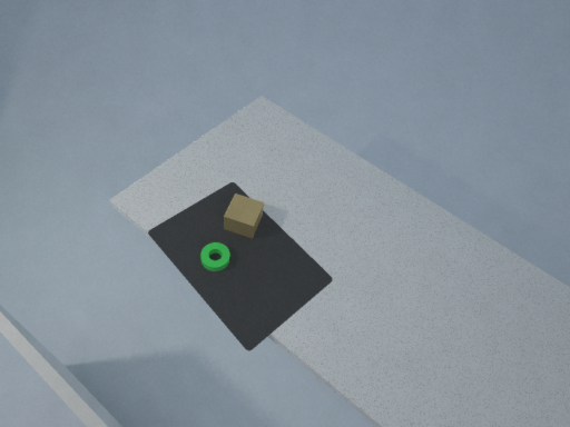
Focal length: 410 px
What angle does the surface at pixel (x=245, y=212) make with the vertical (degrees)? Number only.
90
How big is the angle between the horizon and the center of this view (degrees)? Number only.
53
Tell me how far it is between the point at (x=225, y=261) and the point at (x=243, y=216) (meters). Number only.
0.120
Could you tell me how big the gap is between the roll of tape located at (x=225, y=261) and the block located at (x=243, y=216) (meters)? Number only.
0.053
